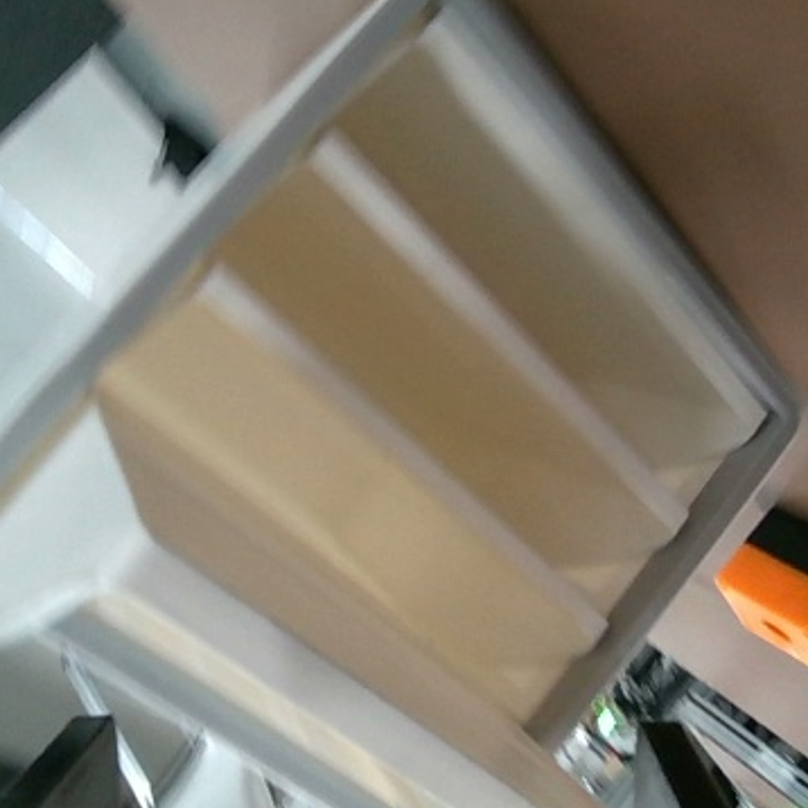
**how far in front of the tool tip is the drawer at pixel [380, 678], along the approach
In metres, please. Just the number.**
0.078

